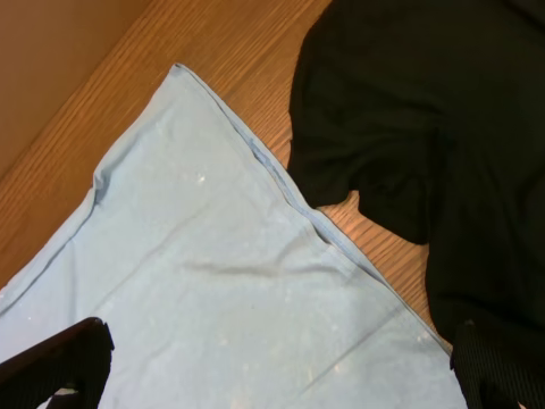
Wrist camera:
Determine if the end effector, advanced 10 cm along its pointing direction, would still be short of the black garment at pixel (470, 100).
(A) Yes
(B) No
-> (A)
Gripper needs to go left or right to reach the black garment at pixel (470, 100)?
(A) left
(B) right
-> (B)
